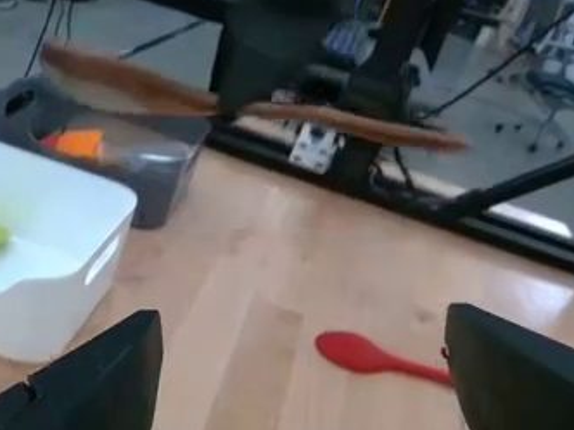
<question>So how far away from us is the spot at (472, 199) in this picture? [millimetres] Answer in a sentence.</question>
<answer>From where the picture was taken, the spot at (472, 199) is about 729 mm away.</answer>
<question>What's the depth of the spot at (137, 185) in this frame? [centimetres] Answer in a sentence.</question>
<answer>The distance from the camera to the spot at (137, 185) is 51 cm.</answer>
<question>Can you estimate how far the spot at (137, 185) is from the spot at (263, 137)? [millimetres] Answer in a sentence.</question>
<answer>Going straight from the spot at (263, 137) to the spot at (137, 185) covers 317 mm.</answer>
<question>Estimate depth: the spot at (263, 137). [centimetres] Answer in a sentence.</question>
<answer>In camera coordinates, the spot at (263, 137) has a depth of 80 cm.</answer>
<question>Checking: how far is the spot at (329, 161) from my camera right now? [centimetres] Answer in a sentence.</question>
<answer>The depth of the spot at (329, 161) is 76 cm.</answer>
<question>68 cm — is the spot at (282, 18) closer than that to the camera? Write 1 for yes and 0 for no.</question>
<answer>1</answer>
